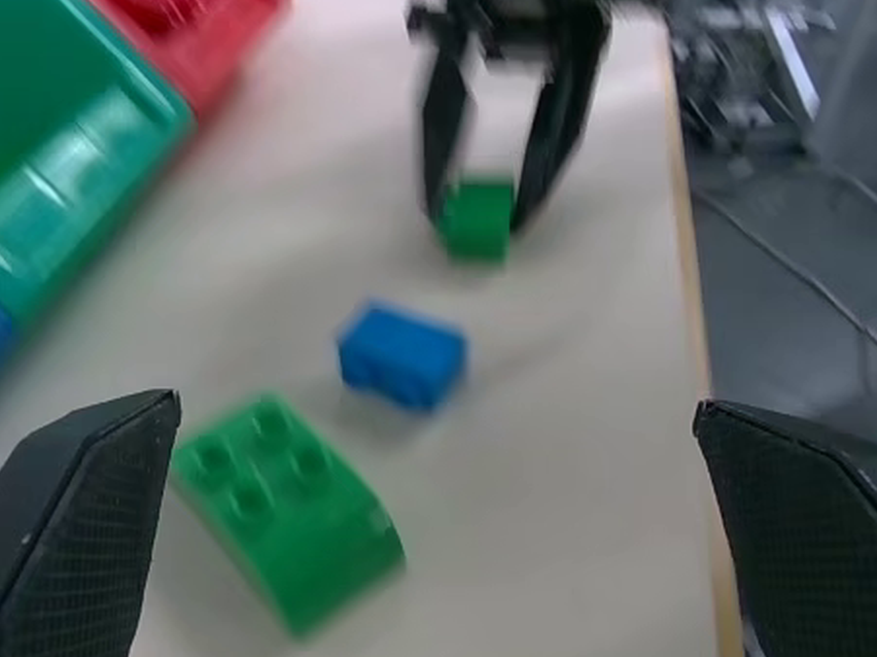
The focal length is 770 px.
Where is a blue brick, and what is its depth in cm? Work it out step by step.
Pixel: (399, 356)
Opposite edges: (339, 338), (460, 378)
Size in the image = sqrt((460 - 339)**2 + (378 - 338)**2) = 127 px
Actual size ~ 3.6 cm
Distance from the camera = focal length * actual size / size in the image = 770 * 3.6 / 127 = 21.8 cm
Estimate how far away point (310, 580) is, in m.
0.163
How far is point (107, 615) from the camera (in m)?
0.076
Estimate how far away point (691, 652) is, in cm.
15.4
